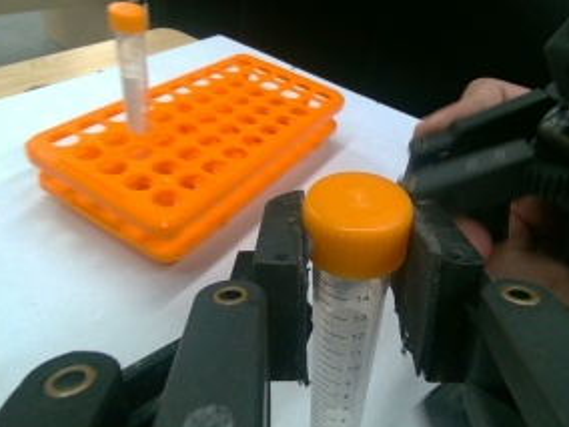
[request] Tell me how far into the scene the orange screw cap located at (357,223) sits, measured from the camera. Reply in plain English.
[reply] It's 0.084 meters away.
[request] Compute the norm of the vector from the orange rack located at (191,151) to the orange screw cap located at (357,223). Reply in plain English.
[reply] That's roughly 0.241 meters.
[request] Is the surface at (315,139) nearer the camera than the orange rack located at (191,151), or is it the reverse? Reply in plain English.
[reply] The orange rack located at (191,151) sits closer.
